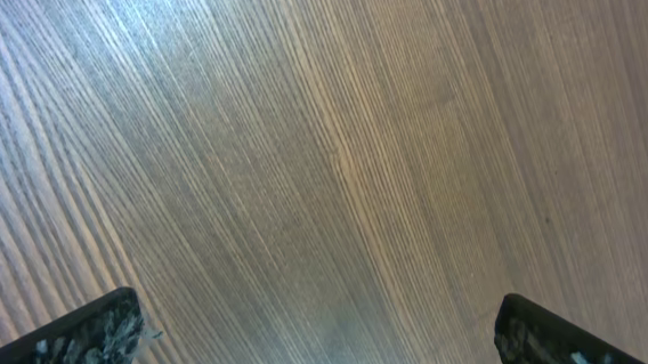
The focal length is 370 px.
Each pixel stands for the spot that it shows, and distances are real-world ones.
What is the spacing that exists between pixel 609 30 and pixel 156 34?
1.144 ft

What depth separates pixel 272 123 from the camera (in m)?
0.21

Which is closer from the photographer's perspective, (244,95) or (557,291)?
(244,95)

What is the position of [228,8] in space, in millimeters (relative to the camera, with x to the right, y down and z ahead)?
(-52, -94, 199)

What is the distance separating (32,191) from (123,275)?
59 mm

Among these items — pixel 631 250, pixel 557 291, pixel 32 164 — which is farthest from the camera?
pixel 631 250

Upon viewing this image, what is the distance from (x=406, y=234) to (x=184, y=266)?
141 millimetres

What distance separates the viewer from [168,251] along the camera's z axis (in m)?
0.20

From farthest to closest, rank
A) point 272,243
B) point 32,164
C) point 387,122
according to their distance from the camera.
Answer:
1. point 387,122
2. point 272,243
3. point 32,164

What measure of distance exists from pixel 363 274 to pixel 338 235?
1.28 inches

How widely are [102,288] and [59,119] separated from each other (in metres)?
0.09

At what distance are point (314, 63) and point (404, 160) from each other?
0.09 m

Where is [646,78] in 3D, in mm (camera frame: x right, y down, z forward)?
(287, -93, 327)

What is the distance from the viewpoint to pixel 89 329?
0.07m

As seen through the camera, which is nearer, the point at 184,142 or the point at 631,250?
the point at 184,142

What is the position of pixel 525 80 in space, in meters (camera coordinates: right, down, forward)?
(0.152, -0.077, 0.277)

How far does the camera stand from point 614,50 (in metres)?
0.31

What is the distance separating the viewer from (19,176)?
0.17m

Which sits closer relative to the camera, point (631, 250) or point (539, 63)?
point (539, 63)

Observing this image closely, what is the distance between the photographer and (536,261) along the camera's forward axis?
297mm

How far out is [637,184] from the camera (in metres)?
0.33

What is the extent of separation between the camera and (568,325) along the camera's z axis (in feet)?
0.24

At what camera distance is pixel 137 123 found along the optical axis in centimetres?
18.8
